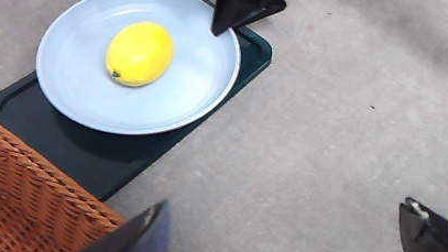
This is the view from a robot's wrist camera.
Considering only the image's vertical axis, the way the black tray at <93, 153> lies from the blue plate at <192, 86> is down.
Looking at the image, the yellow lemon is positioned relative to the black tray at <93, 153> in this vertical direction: up.
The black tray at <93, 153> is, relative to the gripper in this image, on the left.
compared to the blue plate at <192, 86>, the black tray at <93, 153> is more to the left in this shot.
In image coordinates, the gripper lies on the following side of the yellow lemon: right.
